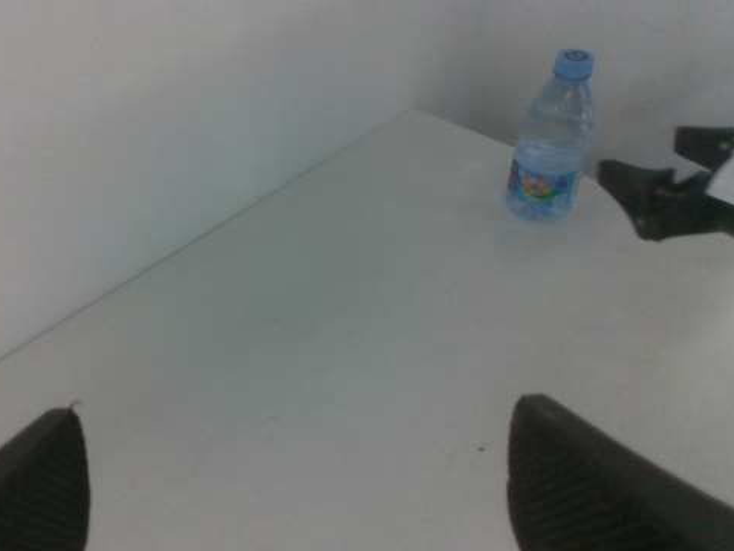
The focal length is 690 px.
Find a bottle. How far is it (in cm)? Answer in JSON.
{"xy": [554, 144], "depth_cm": 62.4}
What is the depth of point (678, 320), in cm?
60.8
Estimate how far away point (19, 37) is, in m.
0.495
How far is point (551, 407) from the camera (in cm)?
11.0
